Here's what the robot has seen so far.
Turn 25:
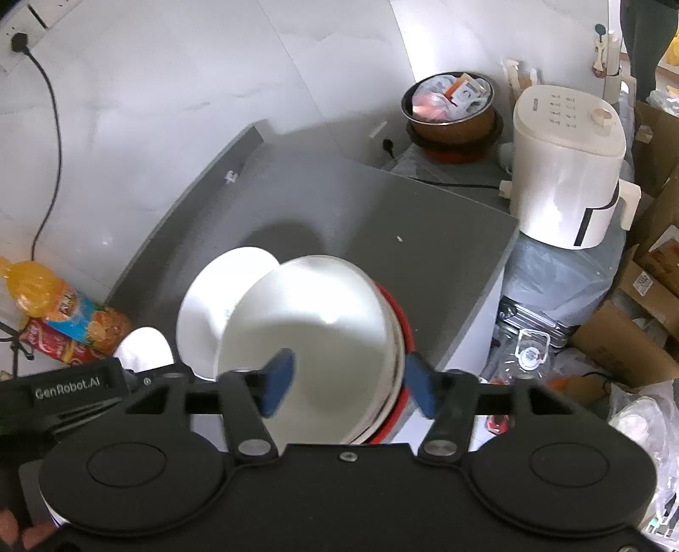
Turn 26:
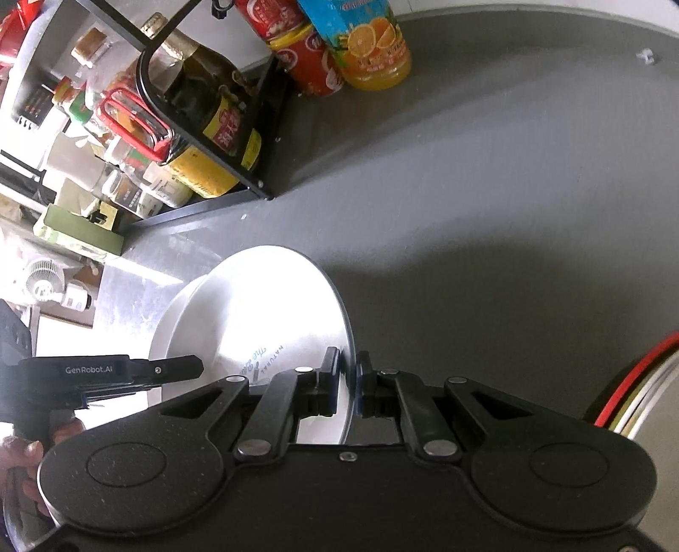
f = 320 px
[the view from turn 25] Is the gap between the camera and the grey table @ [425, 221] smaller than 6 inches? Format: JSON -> {"answer": false}
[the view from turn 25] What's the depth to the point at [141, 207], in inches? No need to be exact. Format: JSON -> {"answer_in": 18}
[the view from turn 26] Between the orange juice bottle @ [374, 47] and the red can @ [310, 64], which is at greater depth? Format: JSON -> {"answer": "red can"}
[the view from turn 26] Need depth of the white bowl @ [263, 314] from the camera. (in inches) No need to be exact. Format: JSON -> {"answer_in": 8}
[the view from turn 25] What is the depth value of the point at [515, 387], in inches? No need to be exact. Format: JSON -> {"answer_in": 3}
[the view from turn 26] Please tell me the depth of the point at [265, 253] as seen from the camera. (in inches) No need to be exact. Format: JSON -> {"answer_in": 7}
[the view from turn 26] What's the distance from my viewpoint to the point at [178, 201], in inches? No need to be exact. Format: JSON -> {"answer_in": 14}
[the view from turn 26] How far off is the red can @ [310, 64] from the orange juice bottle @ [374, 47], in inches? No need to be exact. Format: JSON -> {"answer_in": 3}
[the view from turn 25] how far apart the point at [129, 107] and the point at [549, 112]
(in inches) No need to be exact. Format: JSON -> {"answer_in": 26}
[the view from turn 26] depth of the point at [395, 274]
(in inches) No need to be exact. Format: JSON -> {"answer_in": 10}
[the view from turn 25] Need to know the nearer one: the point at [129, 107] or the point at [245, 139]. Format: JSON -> {"answer": "point at [129, 107]"}
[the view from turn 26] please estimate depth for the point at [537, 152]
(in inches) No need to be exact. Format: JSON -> {"answer_in": 9}
